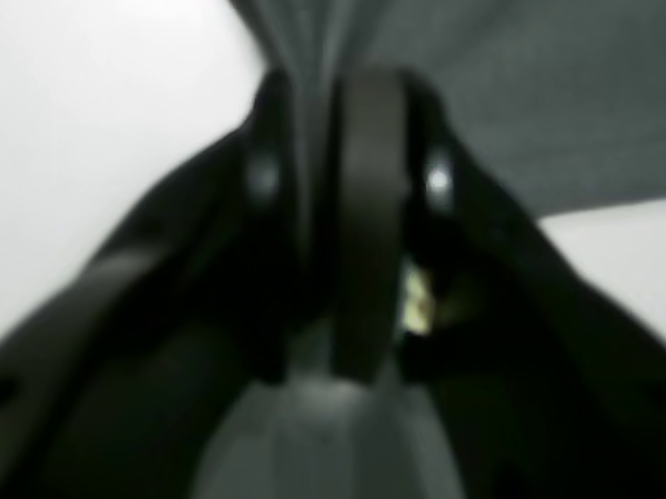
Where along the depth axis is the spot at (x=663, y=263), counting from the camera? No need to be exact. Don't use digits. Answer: One hundred forty millimetres
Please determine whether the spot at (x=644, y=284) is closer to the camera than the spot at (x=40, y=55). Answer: No
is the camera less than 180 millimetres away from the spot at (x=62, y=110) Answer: Yes
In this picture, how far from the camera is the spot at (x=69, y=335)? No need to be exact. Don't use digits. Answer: Seventy-one millimetres
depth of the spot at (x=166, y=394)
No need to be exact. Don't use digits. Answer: Eighty-three millimetres
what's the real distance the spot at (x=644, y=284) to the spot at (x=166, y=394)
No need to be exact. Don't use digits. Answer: Ninety-six millimetres
